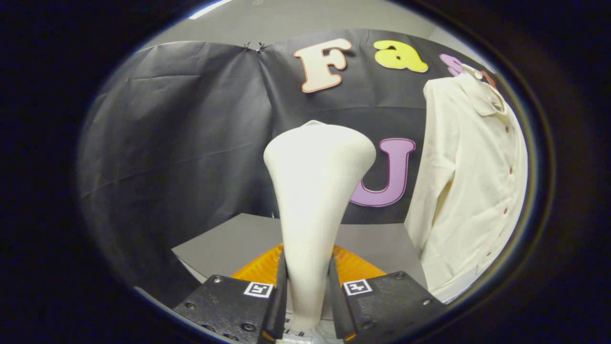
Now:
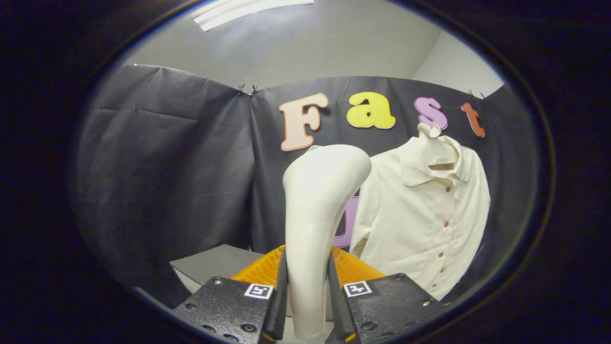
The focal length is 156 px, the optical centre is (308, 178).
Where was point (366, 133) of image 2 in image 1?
[400, 73]
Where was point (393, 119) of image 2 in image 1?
[425, 65]
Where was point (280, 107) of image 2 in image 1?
[296, 53]
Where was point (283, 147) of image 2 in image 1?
[305, 89]
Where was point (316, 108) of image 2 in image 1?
[339, 50]
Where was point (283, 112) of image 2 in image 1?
[300, 57]
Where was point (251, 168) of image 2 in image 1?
[268, 115]
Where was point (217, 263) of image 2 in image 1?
[233, 237]
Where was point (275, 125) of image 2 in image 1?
[292, 71]
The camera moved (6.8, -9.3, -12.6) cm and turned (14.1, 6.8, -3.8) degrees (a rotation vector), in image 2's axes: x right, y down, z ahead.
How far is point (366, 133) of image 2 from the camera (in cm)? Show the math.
In image 1: (400, 73)
Lens distortion: too large to triangulate
Depth by eye ≈ 65.6 cm
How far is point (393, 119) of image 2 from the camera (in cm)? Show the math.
In image 1: (425, 65)
Lens distortion: too large to triangulate
Depth by eye ≈ 62.8 cm
